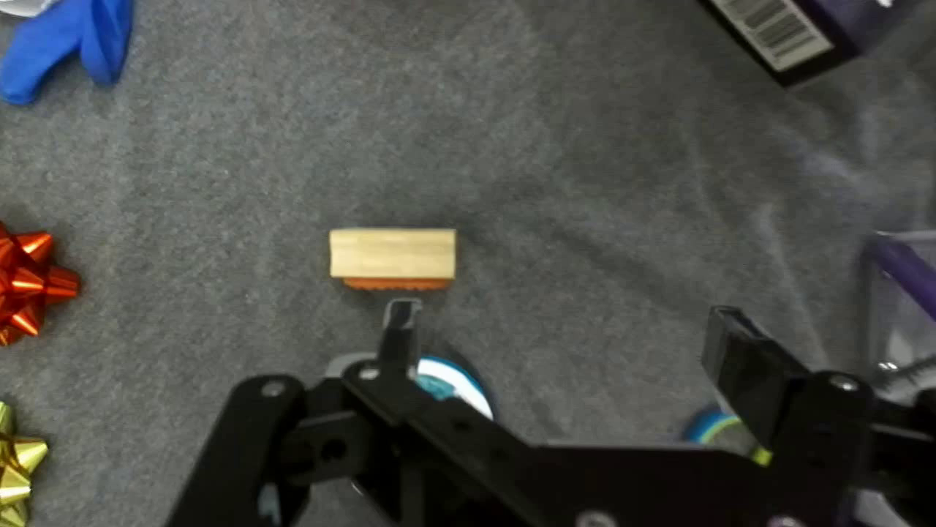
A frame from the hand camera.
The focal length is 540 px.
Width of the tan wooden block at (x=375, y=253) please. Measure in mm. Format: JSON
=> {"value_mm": 22}
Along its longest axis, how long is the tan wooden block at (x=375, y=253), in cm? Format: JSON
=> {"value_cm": 5.4}
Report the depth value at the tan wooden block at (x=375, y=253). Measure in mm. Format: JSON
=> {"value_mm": 231}
